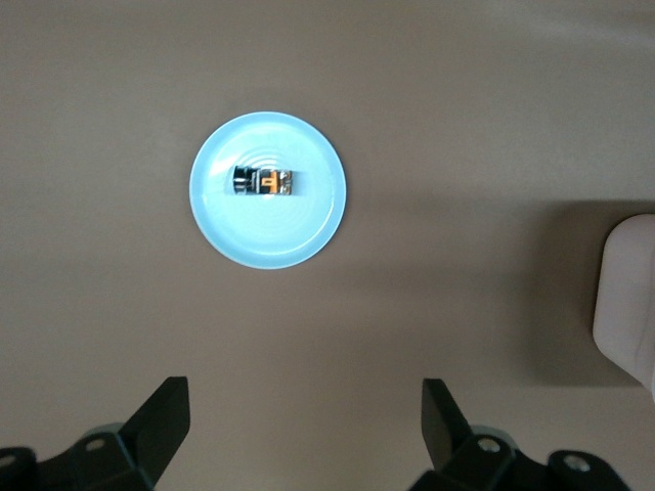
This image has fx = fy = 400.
Can you see a plate?
yep

Please compute the straight-line distance between the point at 402,300 and the point at 415,365. In cm, please. A rough figure will do.
9 cm

